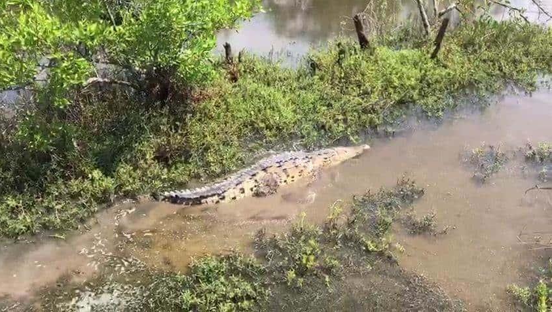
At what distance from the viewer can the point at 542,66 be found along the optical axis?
10.4 metres

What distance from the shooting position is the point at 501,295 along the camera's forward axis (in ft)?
18.4

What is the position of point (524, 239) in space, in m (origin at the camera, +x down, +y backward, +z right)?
(1.07, -6.35, 3.20)

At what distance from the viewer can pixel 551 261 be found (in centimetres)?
600

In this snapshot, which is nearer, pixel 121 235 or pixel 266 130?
pixel 121 235

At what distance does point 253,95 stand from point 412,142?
291 centimetres

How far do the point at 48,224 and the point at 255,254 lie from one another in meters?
2.73

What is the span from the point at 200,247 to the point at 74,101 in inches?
132

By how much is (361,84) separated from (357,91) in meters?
0.25

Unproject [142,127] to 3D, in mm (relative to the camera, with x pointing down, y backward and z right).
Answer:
(-443, -7745, -2101)

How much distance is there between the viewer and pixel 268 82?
31.1 feet

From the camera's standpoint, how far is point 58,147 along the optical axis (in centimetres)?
712

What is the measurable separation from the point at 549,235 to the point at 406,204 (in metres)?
1.82

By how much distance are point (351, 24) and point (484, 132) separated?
534cm

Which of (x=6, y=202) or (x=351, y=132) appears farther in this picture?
(x=351, y=132)

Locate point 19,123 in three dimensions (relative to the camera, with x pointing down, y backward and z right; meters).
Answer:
(-0.48, -7.17, -3.73)

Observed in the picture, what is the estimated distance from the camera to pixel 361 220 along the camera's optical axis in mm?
6598

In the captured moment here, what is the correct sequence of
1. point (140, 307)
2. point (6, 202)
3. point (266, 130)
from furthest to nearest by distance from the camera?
point (266, 130) → point (6, 202) → point (140, 307)

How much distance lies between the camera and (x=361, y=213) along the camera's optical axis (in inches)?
264

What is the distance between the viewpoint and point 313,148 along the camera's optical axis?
8.17 m

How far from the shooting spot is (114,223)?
259 inches

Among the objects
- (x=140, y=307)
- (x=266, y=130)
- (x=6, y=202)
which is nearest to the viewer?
(x=140, y=307)

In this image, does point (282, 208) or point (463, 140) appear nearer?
point (282, 208)
